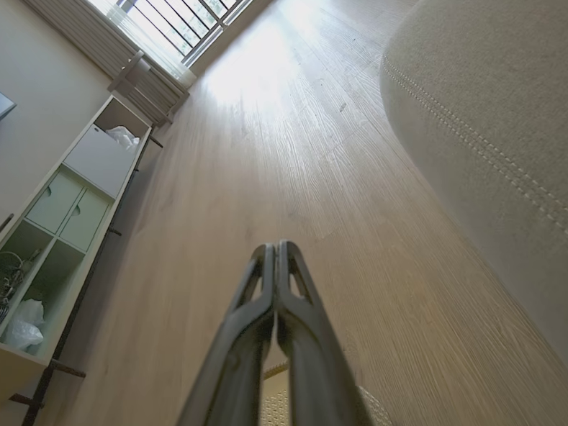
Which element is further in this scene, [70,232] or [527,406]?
[70,232]

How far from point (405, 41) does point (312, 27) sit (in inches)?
60.46

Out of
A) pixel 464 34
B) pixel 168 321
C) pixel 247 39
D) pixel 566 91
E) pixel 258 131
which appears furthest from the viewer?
pixel 247 39

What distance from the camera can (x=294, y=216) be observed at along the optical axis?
0.944 metres

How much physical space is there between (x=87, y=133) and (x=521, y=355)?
2037 millimetres

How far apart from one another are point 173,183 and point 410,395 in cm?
157.9

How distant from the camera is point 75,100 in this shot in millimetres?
2464

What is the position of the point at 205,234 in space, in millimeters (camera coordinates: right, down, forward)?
(-275, 73, 1242)

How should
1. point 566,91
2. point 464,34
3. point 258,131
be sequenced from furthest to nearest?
point 258,131, point 464,34, point 566,91

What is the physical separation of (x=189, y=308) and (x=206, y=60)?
2758 mm

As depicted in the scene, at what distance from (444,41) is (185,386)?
34.22 inches

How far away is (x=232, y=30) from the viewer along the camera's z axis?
10.078 ft

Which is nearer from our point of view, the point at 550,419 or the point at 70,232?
the point at 550,419

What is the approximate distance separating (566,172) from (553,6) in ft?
0.445

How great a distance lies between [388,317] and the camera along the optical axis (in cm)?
60.9

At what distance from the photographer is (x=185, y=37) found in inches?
123.23

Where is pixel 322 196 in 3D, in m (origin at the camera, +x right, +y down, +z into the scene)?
(0.097, -0.042, 0.912)

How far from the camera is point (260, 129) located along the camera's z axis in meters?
1.454

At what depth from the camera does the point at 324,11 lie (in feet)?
5.753

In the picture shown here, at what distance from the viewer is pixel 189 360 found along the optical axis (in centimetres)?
90.0

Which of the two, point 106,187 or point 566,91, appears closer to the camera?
point 566,91

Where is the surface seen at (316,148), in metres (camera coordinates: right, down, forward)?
(0.097, -0.195, 1.065)

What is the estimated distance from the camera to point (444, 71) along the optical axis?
321mm
